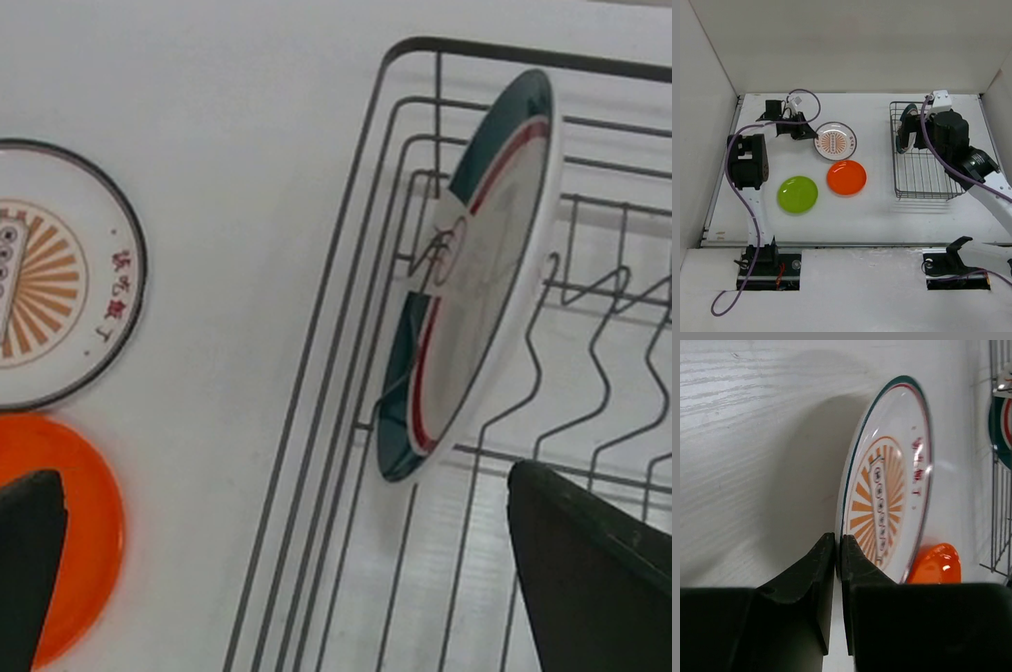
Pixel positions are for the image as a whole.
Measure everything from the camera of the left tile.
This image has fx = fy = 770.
Of the orange sunburst located at (x=3, y=278) and the spot at pixel (x=306, y=568), is the latter farther from the camera? Yes or no?
No

For this photo, is the spot at pixel (x=88, y=109) or the orange plate located at (x=92, y=531) closer to the camera?
The orange plate located at (x=92, y=531)

What is the depth value of the spot at pixel (x=382, y=153)?
515 millimetres

